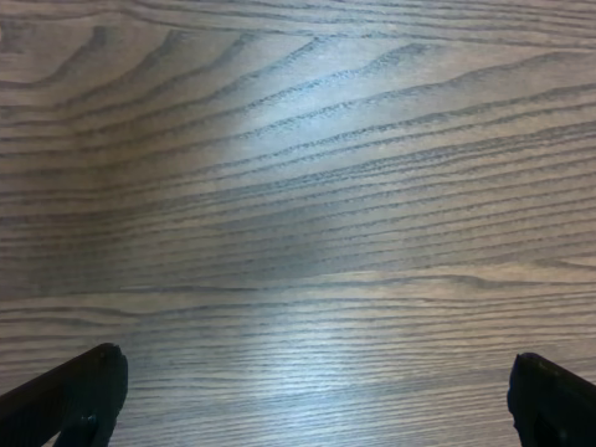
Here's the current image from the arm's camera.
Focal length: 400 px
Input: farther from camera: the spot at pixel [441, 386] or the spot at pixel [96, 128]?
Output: the spot at pixel [441, 386]
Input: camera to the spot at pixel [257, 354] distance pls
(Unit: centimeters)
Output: 22.5 centimeters
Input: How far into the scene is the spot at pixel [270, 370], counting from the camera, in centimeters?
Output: 22.8 centimeters
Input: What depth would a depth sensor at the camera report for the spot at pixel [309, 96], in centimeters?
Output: 19.5 centimeters
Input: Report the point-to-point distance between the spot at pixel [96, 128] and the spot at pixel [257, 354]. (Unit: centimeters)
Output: 13.9 centimeters
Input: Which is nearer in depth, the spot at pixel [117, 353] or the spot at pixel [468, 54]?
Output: the spot at pixel [117, 353]
